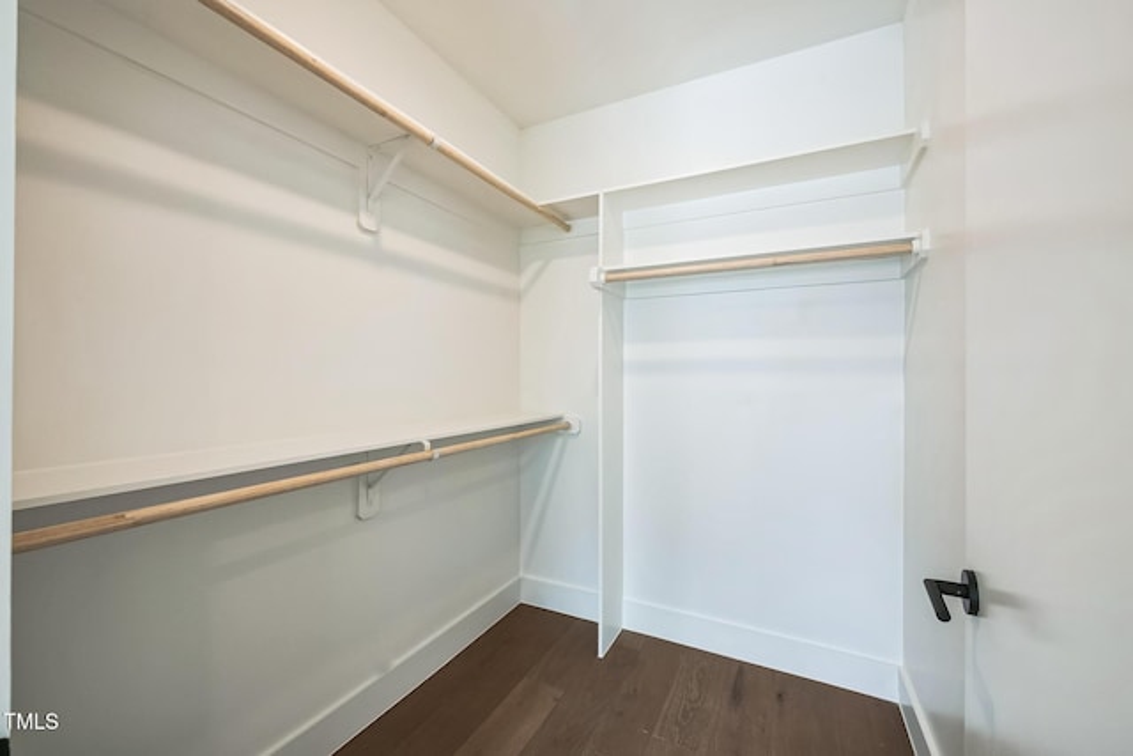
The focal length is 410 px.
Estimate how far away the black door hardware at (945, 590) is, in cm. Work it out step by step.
Endpoints: (930, 602), (979, 591)
Actual size ≈ 10.2 cm
Apparent size = √((979 - 930)² + (602 - 591)²) = 50 px
Depth = focal length · actual size / apparent size = 410 · 10.2 / 50 = 83.6 cm
